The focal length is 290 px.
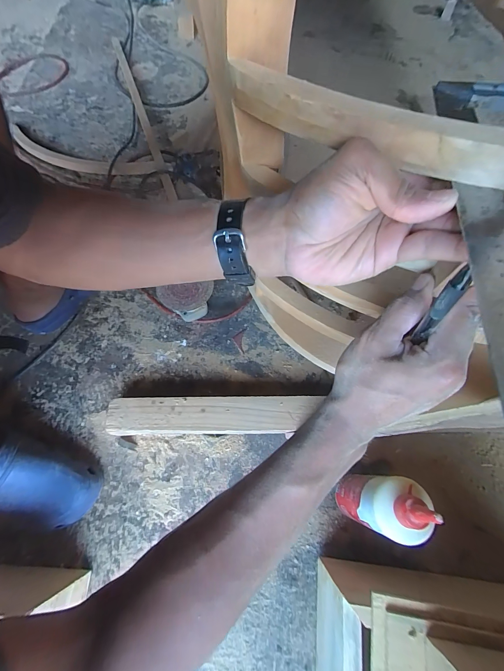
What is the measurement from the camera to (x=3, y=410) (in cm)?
54.3

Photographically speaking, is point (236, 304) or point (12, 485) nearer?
point (12, 485)

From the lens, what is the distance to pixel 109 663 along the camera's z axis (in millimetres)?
175

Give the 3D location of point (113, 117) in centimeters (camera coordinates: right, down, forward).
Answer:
(-40.5, -63.9, 86.4)

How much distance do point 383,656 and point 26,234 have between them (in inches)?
20.10

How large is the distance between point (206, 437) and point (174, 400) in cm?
8.7

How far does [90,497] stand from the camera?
458 mm

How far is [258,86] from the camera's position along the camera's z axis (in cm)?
19.3

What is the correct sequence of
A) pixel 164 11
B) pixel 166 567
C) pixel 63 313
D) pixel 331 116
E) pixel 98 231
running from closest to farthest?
pixel 331 116
pixel 166 567
pixel 98 231
pixel 63 313
pixel 164 11

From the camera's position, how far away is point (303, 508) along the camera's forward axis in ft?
0.710

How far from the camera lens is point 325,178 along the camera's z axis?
171 mm

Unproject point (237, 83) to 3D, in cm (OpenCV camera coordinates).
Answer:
(-1.0, -17.4, 20.3)

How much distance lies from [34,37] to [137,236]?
140.5cm

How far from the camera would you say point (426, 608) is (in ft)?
0.989

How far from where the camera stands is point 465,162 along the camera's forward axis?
16.3 cm

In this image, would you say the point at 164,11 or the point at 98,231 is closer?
the point at 98,231

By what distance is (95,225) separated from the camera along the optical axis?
236 mm

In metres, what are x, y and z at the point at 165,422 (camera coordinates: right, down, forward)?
(-0.146, 0.146, 0.494)

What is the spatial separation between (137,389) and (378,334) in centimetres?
47.3

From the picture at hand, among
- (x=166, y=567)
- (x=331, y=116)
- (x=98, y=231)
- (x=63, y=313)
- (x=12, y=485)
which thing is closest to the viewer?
(x=331, y=116)

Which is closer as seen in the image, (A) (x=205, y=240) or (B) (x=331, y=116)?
(B) (x=331, y=116)

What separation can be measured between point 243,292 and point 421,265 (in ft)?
1.441

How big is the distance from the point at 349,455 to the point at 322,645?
1.193 ft
